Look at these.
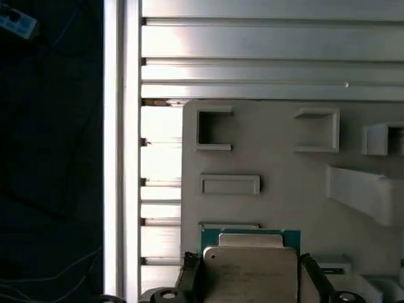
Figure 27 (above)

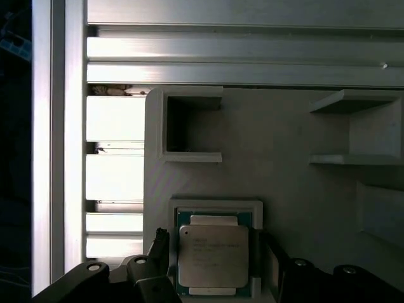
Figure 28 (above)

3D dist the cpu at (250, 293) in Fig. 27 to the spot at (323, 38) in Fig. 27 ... 27.0 centimeters
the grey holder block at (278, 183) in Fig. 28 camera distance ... 16.5 centimeters
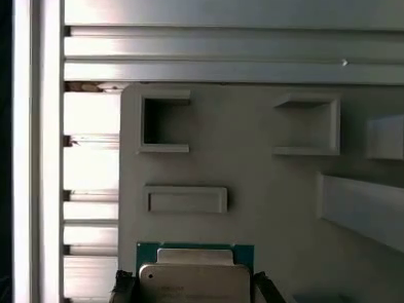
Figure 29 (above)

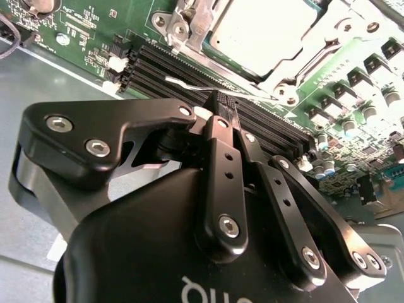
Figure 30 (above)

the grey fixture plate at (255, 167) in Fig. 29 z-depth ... 29.3 centimeters
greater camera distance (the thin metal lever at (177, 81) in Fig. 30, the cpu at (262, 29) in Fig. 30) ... the thin metal lever
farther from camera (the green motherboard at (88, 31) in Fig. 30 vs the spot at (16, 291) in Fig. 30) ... the green motherboard at (88, 31) in Fig. 30
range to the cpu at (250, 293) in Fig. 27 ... 14.8 centimeters
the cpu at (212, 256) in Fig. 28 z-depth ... 14.9 centimeters
